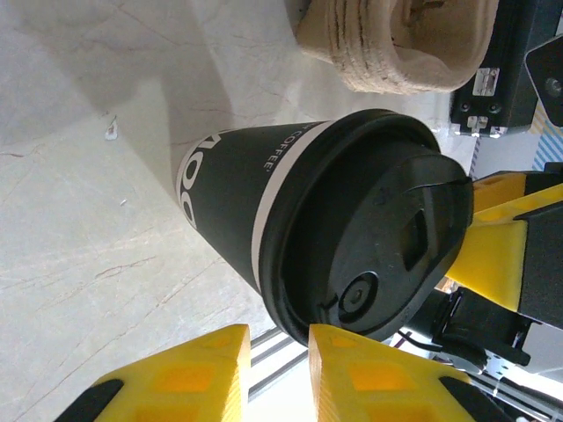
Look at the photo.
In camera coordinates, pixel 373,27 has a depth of 16.6cm.
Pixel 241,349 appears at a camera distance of 7.7cm.
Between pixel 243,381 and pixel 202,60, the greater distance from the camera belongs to pixel 202,60.
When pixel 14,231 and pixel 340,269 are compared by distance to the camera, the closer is pixel 340,269.
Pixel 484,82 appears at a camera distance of 41.6cm.
